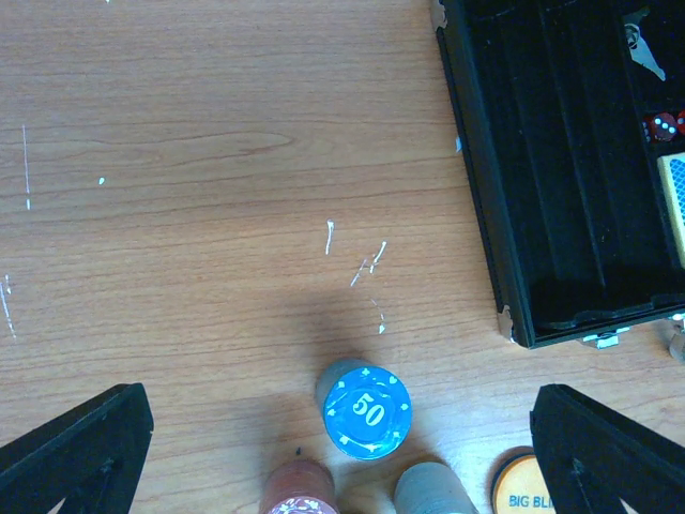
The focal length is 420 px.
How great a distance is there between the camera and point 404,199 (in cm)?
24.3

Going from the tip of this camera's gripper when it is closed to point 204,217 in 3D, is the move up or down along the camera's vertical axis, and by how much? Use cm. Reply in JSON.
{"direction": "up", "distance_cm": 5.7}

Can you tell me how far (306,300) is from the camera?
0.772ft

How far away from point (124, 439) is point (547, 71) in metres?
0.276

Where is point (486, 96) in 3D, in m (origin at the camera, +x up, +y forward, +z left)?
(0.095, 0.244, -0.087)

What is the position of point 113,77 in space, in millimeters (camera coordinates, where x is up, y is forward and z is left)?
(102, 233, 126)

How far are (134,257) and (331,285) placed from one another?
109mm

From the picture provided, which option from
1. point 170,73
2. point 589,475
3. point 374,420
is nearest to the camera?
point 589,475

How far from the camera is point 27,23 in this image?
231mm

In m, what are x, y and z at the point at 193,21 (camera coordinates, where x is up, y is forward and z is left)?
(0.137, 0.239, 0.084)

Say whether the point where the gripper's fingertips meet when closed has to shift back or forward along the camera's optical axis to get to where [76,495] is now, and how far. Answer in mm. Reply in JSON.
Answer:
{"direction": "back", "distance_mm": 17}

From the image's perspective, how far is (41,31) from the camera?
231 millimetres

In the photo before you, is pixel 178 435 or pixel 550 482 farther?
pixel 178 435

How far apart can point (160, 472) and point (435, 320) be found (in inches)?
6.77

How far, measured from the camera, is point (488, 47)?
0.805 ft

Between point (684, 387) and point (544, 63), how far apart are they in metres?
0.212

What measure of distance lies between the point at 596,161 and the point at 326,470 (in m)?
0.238

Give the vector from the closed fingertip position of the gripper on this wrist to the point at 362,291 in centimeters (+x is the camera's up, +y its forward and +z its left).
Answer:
(1.6, 14.3, -1.3)

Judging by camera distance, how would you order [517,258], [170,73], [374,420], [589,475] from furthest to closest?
[170,73] > [517,258] > [374,420] > [589,475]

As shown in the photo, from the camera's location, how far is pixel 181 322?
22.9 centimetres

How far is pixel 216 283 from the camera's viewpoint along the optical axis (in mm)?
232

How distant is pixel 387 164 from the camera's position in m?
0.244

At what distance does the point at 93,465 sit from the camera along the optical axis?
0.245 feet

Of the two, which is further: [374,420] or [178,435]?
[178,435]

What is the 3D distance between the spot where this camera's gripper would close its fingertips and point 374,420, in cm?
9.0

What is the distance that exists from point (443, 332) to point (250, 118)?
0.541 ft

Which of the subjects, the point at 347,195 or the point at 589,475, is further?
the point at 347,195
